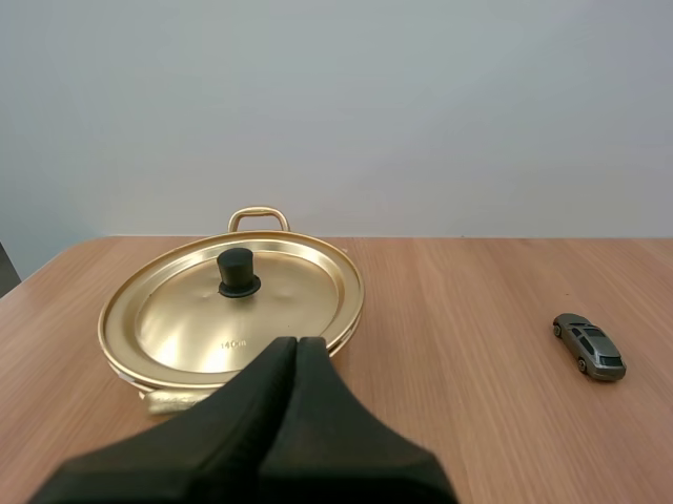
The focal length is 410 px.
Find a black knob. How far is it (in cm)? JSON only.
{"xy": [235, 261], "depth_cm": 25.7}
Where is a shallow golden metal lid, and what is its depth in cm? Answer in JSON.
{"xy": [171, 333], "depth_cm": 24.4}
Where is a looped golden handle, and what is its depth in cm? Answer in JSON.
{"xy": [253, 210], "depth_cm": 35.0}
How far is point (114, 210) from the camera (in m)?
0.499
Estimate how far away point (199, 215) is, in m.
0.499
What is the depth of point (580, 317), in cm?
33.8
